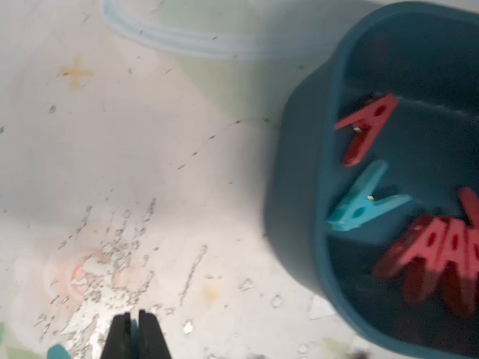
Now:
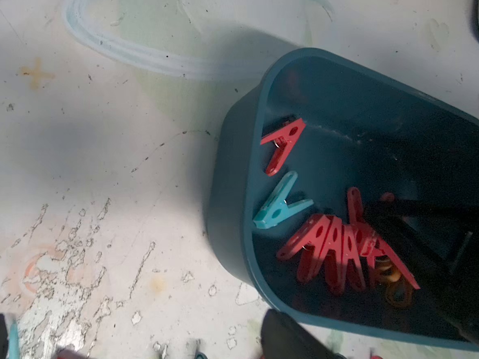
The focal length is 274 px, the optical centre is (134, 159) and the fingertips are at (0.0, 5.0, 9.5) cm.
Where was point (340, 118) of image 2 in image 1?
[449, 88]
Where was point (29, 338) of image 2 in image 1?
[78, 340]
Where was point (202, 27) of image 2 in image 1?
out of view
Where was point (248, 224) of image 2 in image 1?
[320, 225]
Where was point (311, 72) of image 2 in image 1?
[406, 33]
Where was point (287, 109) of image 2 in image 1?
[371, 83]
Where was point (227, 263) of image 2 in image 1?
[295, 271]
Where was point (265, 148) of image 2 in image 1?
[342, 134]
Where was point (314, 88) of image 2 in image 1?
[410, 53]
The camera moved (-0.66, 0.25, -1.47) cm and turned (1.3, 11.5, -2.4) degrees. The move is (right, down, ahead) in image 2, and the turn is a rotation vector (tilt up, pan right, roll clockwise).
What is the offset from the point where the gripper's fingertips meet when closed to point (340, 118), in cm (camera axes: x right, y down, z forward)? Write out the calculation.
Match in image 1: (449, 88)
Lens distortion: small
Without the rotation = (449, 88) rotated by (-1.3, -11.5, 2.4) degrees = (345, 116)
Parallax in x = 345 - 340 = 5 px, too small to triangulate
Depth by eye ≈ 24.5 cm
Right of the camera ≈ 18.4 cm
Down from the camera ≈ -3.4 cm
From the fingertips = (right, down, depth) - fingertips = (18.4, -3.4, 24.5) - (0.0, 5.0, 9.5) = (18.4, -8.4, 15.0) cm
Is that point where the fingertips would close? no
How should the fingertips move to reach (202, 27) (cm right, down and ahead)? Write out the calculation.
Match in image 1: out of view, so can't triangulate
Depth by eye ≈ 24.1 cm
Right of the camera ≈ 6.0 cm
Down from the camera ≈ -10.8 cm
From the fingertips = (right, down, depth) - fingertips = (6.0, -10.8, 24.1) - (0.0, 5.0, 9.5) = (6.0, -15.8, 14.6) cm
Is that point where the fingertips would close? no
